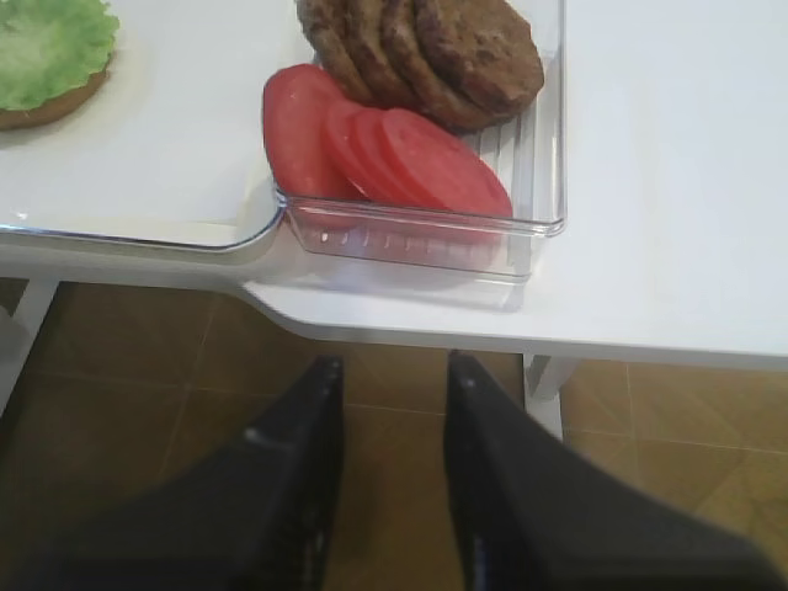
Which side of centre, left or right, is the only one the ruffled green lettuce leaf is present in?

left

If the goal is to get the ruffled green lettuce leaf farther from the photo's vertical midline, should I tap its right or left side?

right

